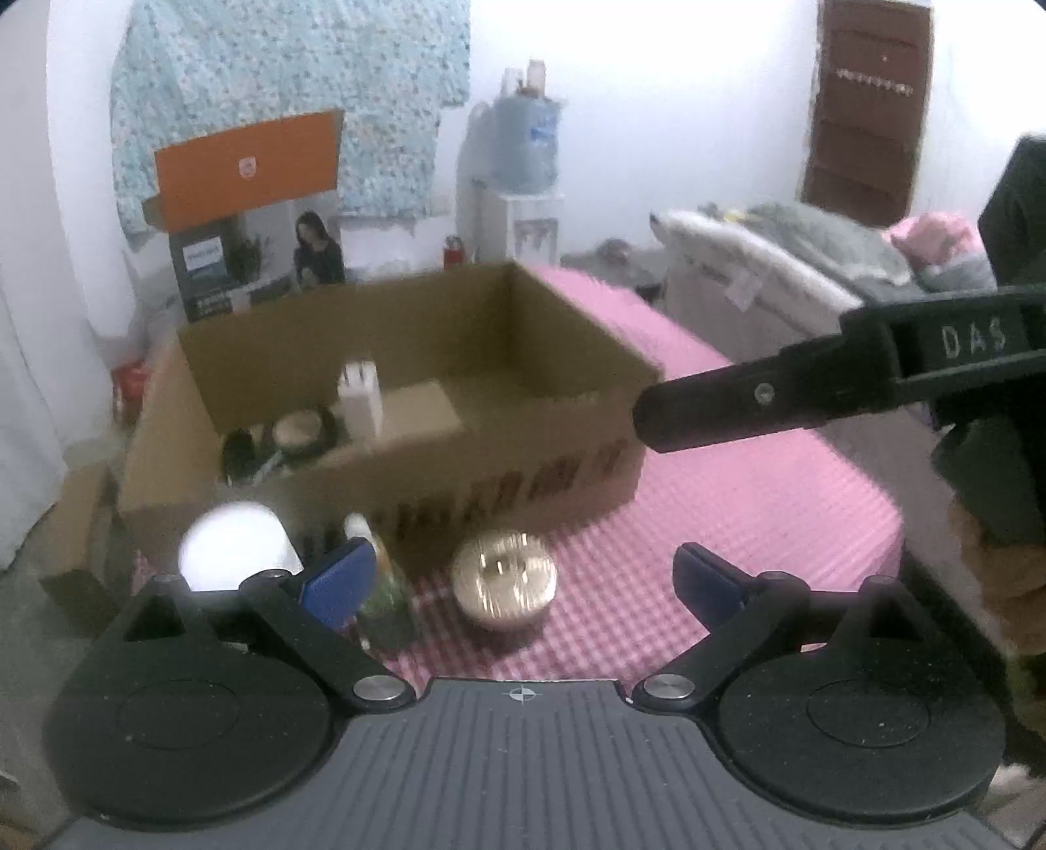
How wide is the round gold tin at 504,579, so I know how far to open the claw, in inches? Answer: About 2.2 in.
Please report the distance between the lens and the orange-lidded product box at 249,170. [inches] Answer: About 33.1 in.
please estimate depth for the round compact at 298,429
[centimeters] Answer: About 38.3 cm.
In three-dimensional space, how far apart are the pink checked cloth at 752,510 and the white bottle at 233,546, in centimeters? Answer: About 35.1 cm.
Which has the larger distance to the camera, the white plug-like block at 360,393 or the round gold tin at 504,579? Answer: The white plug-like block.
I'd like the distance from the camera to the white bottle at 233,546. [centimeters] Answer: About 17.5 cm.
